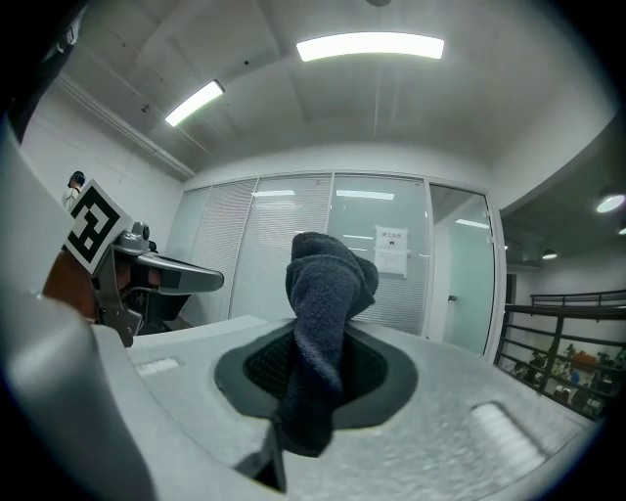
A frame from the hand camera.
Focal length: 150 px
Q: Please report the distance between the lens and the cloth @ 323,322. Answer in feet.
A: 0.3 ft
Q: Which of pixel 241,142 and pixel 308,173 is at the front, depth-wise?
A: pixel 308,173
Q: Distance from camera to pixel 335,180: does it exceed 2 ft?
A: yep
